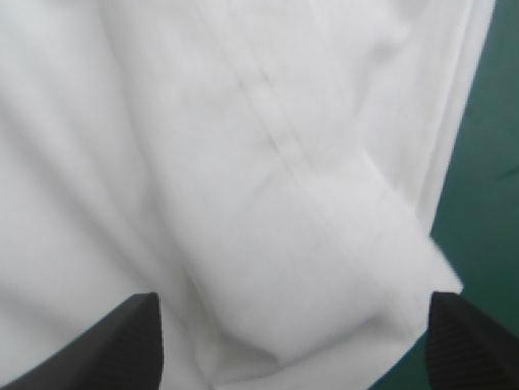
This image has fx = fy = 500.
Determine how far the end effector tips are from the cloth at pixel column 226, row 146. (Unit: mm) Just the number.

47

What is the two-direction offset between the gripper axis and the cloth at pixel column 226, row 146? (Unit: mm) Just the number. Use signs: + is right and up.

(-15, 43)

